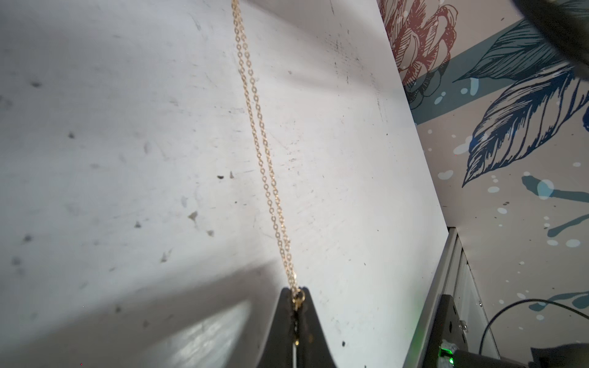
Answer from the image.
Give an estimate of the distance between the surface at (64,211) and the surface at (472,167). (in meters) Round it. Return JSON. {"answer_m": 0.53}
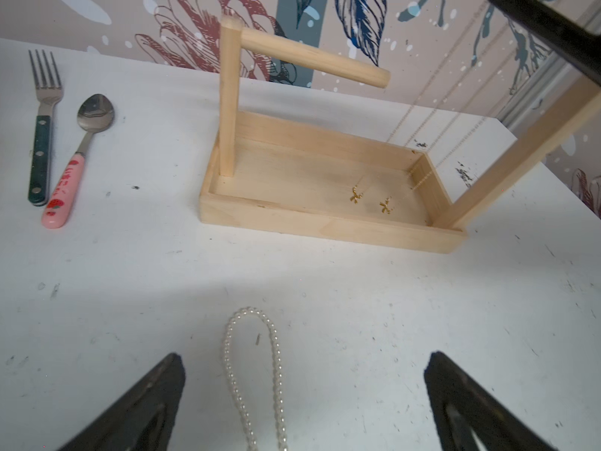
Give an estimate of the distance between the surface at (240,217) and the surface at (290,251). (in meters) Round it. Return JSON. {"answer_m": 0.06}
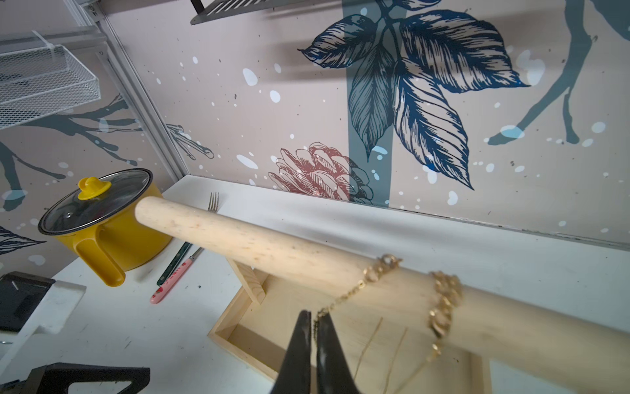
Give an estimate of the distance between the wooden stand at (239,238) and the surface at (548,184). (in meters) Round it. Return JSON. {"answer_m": 0.47}
